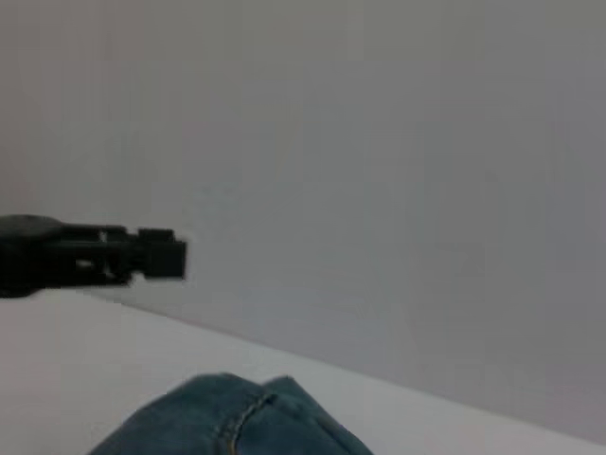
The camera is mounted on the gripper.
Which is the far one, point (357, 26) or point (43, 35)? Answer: point (43, 35)
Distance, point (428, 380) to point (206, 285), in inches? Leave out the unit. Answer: 11.0
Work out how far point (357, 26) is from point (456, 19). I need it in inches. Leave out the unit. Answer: 3.3
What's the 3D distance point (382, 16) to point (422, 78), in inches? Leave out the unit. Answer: 2.3
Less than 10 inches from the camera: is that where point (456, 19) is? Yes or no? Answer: No
